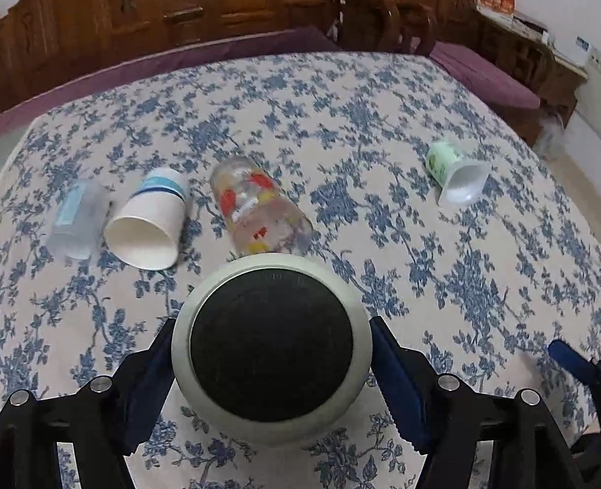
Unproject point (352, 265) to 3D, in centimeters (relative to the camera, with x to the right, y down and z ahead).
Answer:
(4.8, 1.9, 27.9)

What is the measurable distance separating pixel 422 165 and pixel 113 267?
0.386 m

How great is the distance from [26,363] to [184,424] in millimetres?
184

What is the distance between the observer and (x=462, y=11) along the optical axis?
3.419ft

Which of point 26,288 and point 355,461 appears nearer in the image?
point 355,461

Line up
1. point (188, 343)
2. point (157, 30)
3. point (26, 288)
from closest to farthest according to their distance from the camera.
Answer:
point (188, 343), point (26, 288), point (157, 30)

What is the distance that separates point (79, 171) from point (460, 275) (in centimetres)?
50.6

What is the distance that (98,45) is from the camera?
849mm

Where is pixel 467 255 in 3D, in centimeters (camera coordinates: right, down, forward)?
(17.8, 1.1, 29.1)

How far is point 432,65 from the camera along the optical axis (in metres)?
0.620

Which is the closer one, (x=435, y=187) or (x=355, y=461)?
(x=355, y=461)

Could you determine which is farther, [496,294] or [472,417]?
[496,294]

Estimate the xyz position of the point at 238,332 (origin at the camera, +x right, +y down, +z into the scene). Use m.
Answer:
(-0.021, 0.031, 0.102)

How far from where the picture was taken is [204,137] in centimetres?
39.2

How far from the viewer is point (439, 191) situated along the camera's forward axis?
13.57 inches

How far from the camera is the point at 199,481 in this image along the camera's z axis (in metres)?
0.165

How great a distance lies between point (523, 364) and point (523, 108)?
1095mm

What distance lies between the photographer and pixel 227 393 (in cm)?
8.9

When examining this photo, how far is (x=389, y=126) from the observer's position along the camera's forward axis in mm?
422

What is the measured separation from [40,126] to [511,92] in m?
1.423

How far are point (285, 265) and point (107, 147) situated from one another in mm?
420

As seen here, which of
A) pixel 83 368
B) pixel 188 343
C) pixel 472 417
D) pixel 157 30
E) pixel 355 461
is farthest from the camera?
pixel 157 30

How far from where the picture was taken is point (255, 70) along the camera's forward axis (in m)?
0.530
